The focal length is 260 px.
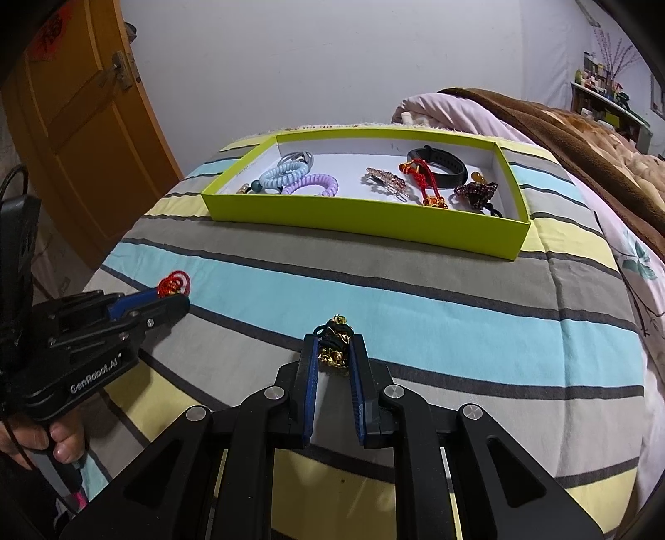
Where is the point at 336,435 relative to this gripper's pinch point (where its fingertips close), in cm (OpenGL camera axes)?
(0.2, -3.8, 2.4)

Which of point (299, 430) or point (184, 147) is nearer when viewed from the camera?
point (299, 430)

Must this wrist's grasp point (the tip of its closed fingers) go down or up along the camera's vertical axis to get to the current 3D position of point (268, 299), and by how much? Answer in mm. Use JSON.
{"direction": "up", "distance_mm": 23}

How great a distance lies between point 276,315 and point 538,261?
0.190m

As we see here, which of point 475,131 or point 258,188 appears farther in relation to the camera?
point 475,131

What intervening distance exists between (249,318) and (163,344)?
0.247ft

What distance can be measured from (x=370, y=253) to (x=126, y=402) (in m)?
0.215

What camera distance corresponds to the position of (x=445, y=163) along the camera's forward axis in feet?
0.751

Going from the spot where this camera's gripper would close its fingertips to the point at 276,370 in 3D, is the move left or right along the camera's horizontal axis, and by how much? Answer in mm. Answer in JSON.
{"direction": "left", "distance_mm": 31}

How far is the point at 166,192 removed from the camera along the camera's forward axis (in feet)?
2.920

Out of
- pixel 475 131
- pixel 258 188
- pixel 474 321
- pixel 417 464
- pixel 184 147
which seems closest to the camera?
pixel 417 464

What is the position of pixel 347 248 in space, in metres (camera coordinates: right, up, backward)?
(0.012, 0.022, -0.183)

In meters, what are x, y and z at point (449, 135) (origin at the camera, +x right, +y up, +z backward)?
(0.129, 0.157, -0.226)

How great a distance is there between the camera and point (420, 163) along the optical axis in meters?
0.203

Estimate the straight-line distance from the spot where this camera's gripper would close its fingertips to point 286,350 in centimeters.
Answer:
2.8

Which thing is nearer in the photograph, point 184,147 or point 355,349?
point 355,349

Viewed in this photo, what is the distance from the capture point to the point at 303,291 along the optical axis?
16.5 cm

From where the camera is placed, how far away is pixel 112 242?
3.491 feet

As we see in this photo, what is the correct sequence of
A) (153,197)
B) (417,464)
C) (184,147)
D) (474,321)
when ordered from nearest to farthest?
1. (417,464)
2. (474,321)
3. (153,197)
4. (184,147)

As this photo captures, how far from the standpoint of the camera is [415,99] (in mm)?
520

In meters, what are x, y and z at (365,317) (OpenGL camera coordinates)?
(0.020, -0.022, -0.145)

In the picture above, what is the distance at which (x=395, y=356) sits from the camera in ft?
0.415

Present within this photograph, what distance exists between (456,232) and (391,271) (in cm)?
5.1

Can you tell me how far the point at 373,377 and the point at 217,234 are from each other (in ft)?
0.673

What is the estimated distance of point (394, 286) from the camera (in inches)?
6.08

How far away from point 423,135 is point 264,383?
28.0 centimetres

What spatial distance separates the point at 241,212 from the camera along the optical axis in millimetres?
216
